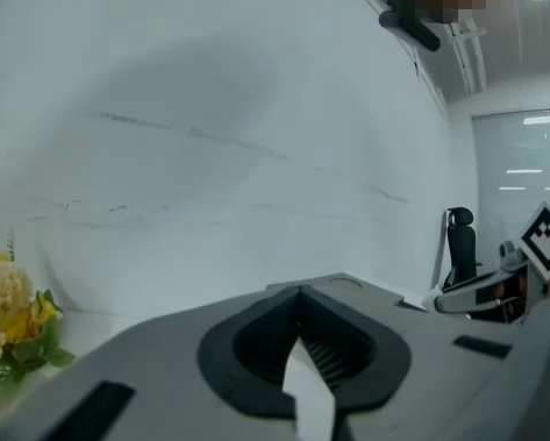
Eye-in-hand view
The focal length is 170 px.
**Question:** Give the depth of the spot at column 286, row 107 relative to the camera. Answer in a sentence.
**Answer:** The estimated depth of the spot at column 286, row 107 from the camera is 27.3 cm.

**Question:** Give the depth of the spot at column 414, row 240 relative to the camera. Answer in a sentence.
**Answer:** The estimated depth of the spot at column 414, row 240 from the camera is 66.2 cm.

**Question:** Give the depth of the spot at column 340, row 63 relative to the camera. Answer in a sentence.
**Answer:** The estimated depth of the spot at column 340, row 63 from the camera is 32.8 cm.

